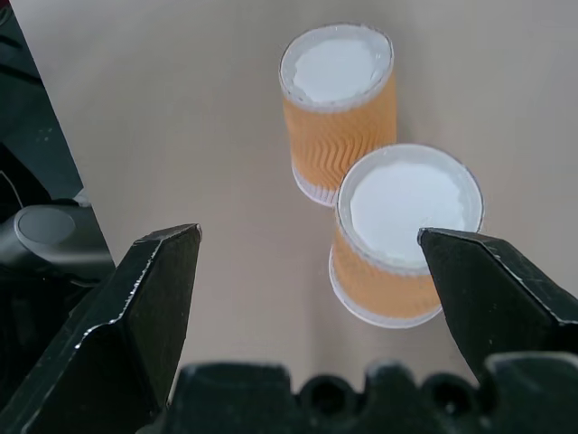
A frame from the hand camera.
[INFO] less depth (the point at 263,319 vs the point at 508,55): the point at 263,319
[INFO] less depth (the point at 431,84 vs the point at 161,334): the point at 161,334
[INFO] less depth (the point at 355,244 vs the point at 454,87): the point at 355,244
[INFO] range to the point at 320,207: 23.8 centimeters
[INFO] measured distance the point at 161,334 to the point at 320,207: 17.8 centimeters
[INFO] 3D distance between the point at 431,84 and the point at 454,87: 1.7 centimeters
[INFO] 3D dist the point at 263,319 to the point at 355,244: 10.1 centimeters
